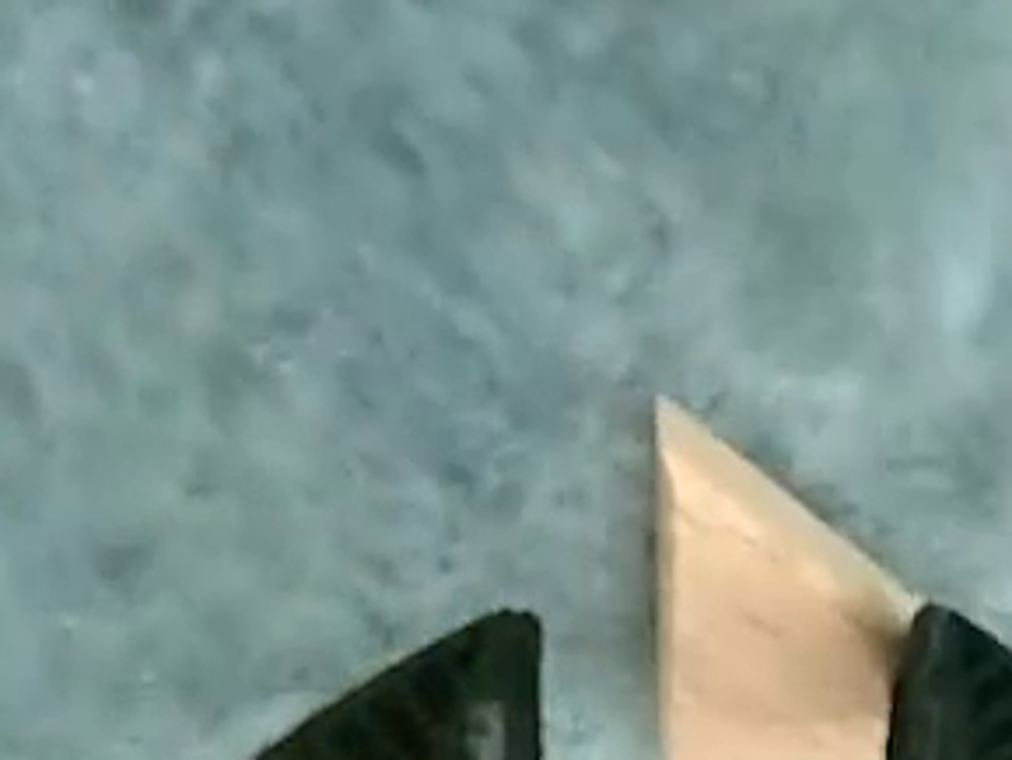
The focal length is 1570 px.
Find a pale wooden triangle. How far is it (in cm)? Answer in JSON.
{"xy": [754, 628], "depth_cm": 13.6}
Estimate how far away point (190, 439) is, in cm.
13.9
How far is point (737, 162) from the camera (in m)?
0.12
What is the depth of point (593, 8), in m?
0.12
